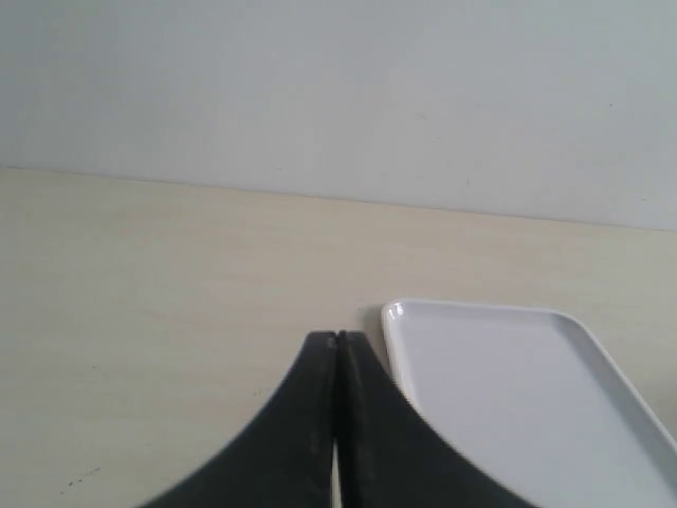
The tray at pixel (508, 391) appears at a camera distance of 40.7 centimeters.
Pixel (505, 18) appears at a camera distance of 58.0 centimeters.
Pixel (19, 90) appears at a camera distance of 59.4 centimeters.
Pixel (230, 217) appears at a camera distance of 60.9 centimeters.
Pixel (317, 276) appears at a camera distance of 51.9 centimeters.
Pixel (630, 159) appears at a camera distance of 68.2 centimeters.
